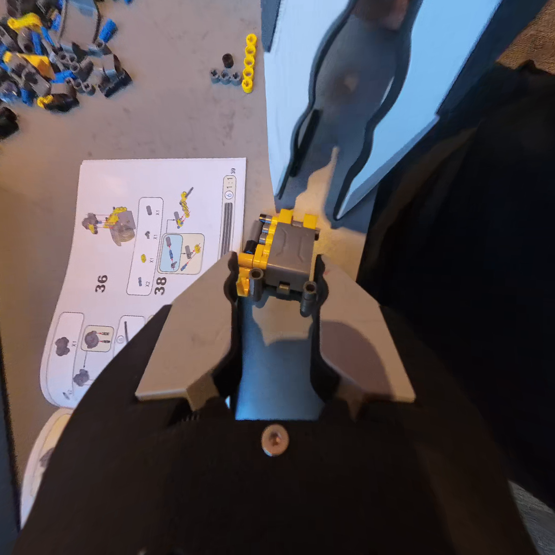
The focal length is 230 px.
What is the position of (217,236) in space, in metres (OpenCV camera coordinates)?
(-0.041, -0.029, 0.161)

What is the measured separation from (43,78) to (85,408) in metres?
0.253

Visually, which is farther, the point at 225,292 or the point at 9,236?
the point at 9,236

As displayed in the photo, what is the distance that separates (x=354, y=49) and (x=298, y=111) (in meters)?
0.103

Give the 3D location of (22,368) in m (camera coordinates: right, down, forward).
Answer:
(-0.189, 0.067, 0.172)

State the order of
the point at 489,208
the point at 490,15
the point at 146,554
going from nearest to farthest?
the point at 146,554 < the point at 490,15 < the point at 489,208

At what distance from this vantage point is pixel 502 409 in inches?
5.39

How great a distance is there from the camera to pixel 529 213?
12.5cm

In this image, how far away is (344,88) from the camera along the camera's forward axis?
0.158 meters

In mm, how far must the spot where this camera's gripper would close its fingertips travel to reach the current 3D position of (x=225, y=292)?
62

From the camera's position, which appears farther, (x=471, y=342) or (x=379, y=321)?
(x=471, y=342)

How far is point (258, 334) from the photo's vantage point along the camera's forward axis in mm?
156

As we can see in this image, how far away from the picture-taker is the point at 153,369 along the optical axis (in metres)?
0.068

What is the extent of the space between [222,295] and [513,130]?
208 mm

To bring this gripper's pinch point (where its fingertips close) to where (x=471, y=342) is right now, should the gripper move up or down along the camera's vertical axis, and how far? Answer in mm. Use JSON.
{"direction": "down", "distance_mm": 56}

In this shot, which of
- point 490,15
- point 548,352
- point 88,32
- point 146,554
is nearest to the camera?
point 146,554

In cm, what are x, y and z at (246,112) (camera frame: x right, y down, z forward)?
(-2.2, -11.7, 16.5)

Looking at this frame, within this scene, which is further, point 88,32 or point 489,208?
point 88,32

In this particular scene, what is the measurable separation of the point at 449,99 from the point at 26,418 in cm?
31.6

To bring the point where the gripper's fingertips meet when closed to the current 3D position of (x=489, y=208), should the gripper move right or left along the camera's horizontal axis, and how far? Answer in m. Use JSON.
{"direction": "right", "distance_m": 0.132}

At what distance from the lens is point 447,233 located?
167 mm

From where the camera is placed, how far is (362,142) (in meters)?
0.156

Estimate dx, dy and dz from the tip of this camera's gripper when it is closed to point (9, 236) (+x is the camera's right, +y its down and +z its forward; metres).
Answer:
(-0.206, -0.017, 0.027)

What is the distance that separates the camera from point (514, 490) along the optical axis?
740mm

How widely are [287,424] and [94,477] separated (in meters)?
0.041

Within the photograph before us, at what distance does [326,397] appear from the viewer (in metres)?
0.075

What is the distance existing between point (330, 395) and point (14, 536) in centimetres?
25.0
